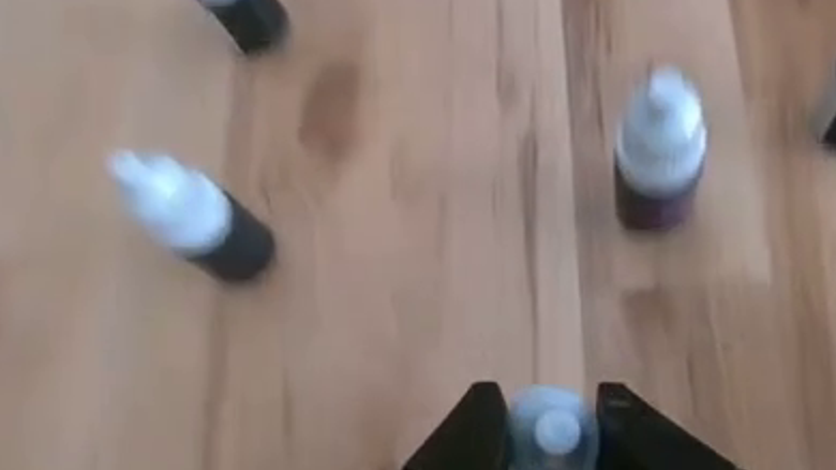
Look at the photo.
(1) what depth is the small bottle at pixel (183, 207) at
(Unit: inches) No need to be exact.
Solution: 6 in
